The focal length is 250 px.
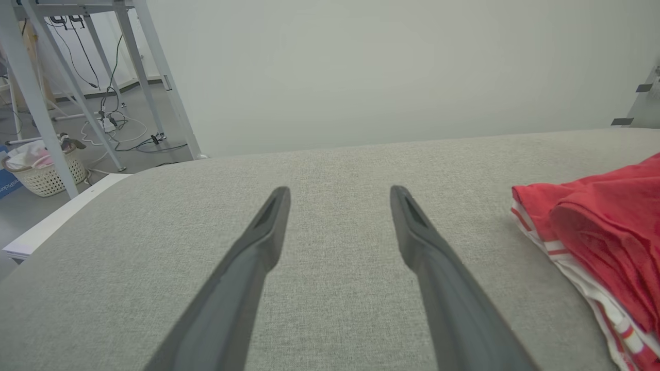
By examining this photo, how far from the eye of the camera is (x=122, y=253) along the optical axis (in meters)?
0.26

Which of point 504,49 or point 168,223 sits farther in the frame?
point 504,49

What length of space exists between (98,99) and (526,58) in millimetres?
2925

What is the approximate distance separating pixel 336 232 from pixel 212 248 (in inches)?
4.96

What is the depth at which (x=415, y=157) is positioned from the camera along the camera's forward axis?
37.8 cm

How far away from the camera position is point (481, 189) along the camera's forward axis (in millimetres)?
298

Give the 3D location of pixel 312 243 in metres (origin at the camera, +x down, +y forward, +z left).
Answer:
(0.066, 0.246, 0.018)

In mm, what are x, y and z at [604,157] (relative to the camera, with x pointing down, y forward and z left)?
(-26, 348, -398)

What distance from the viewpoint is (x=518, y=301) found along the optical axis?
0.19 metres

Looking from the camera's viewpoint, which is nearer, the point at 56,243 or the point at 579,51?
the point at 56,243

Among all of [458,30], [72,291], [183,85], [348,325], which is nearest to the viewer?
[348,325]

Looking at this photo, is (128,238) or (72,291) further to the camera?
(128,238)

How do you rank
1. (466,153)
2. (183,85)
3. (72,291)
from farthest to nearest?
(183,85)
(466,153)
(72,291)

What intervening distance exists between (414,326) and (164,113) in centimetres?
220.5

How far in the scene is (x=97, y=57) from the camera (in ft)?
6.54

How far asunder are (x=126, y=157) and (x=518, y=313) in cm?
171.5

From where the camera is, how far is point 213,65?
1.890 ft

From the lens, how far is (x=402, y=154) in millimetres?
392

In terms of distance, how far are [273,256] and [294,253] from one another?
0.532 feet

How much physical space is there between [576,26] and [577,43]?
0.04 meters

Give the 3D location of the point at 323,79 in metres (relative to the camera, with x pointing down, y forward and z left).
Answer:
(-0.230, 0.595, 0.017)

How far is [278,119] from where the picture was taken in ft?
2.14

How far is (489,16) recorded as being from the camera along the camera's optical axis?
52.2 cm
